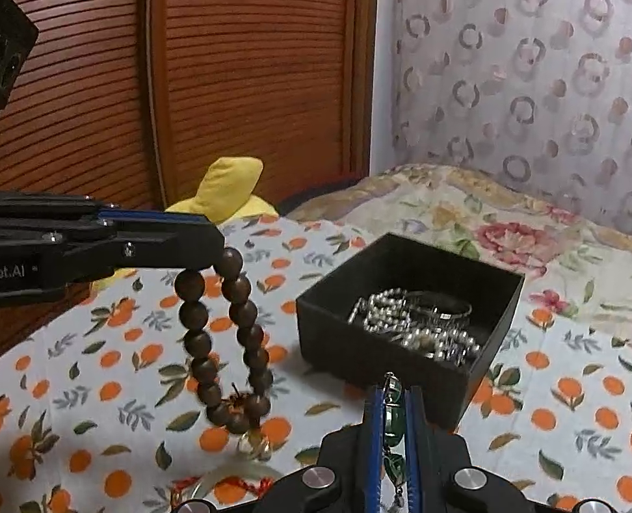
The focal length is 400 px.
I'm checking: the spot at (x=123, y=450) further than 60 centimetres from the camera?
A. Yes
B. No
B

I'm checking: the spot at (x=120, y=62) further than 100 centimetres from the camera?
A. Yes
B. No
B

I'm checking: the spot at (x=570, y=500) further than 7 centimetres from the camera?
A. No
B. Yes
B

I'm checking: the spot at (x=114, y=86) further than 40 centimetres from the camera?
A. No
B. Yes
B

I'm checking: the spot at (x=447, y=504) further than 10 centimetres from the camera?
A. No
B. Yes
A

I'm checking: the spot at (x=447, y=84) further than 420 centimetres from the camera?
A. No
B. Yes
A

